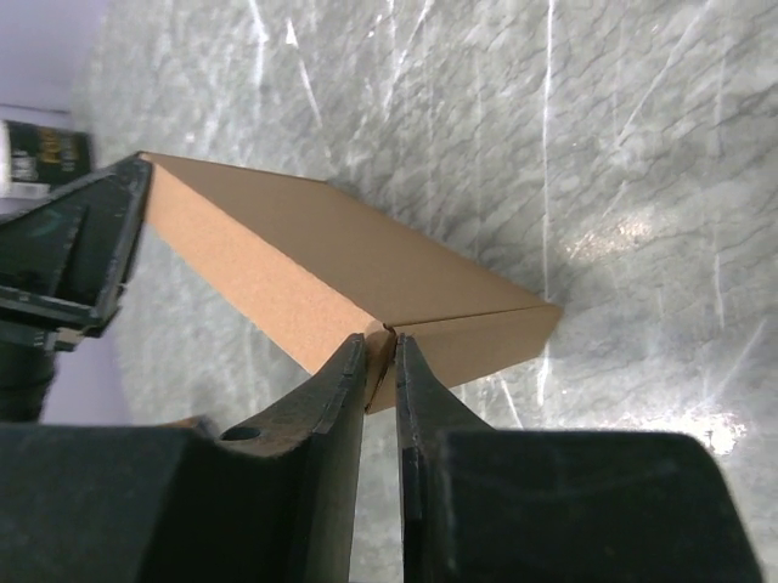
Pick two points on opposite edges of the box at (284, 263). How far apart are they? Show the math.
True span ≈ 18.8 cm
Edge pixels: (151, 192), (490, 374)
Span in pixels = √((490 - 151)² + (374 - 192)²) = 385 px
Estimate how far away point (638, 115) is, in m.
0.215
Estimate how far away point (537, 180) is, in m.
0.248
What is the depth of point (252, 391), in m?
0.441
